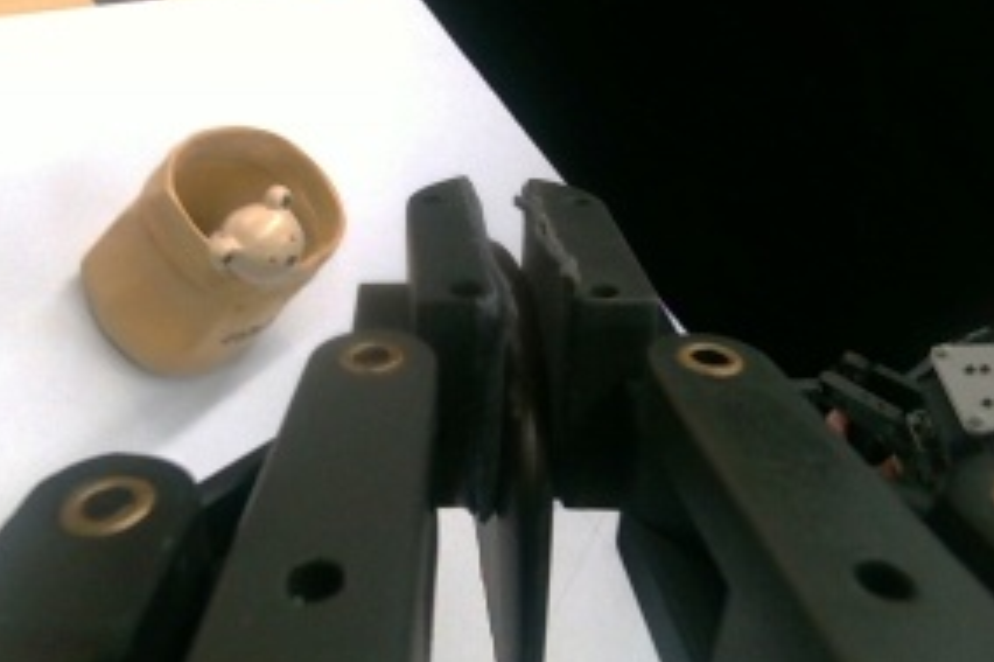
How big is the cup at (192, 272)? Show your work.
Actual size ≈ 10.8 cm
Opposite edges: (123, 355), (296, 148)
Apparent size = √((296 - 123)² + (355 - 148)²) = 270 px
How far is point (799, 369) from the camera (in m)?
1.340
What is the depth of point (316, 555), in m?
0.057
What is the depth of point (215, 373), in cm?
33.1
